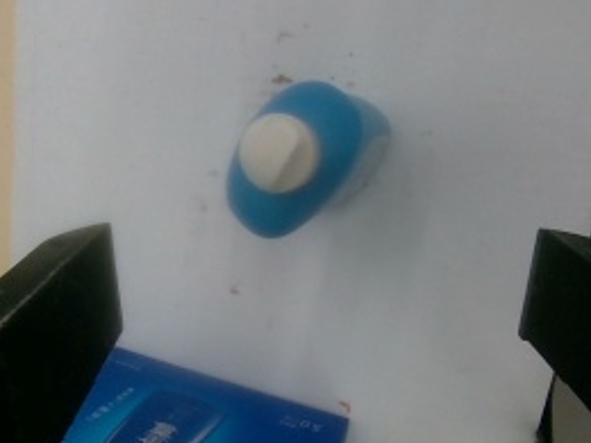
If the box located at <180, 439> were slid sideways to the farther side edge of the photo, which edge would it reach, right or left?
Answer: right
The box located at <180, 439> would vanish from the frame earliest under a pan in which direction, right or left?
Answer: right
